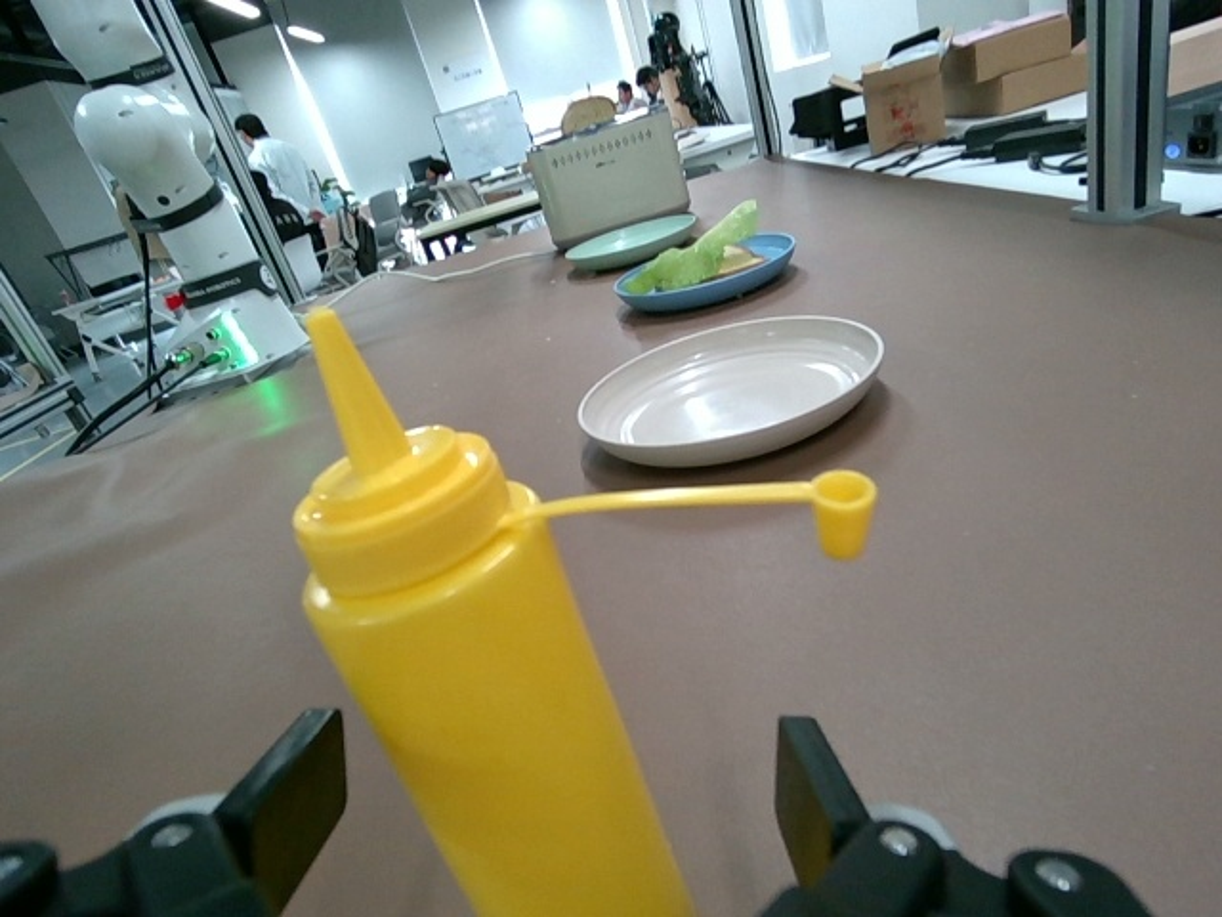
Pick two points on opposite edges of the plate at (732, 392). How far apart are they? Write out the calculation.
Actual span ~ 19.4 cm
Opposite edges: (585, 430), (881, 355)
Span in the image = sqrt((881 - 585)**2 + (430 - 355)**2) = 305 px
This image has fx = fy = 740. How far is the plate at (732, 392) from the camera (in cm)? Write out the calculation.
Depth = focal length * actual span / span in the image = 740 * 19.4 / 305 = 47.1 cm
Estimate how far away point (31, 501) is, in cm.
78.3
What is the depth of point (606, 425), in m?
0.503
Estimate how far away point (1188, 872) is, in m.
0.178
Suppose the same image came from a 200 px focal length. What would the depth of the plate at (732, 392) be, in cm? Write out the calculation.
Depth = focal length * actual span / span in the image = 200 * 19.4 / 305 = 12.7 cm
